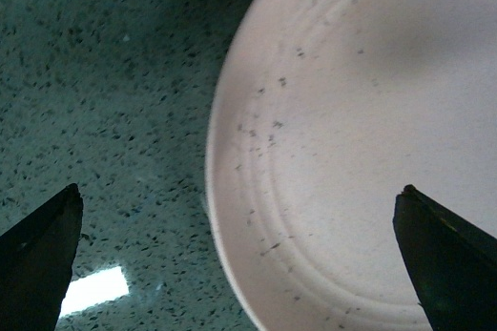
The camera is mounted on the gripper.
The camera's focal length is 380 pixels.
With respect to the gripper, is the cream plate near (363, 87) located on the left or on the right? right
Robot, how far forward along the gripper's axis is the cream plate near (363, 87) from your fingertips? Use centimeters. around 7.1 cm
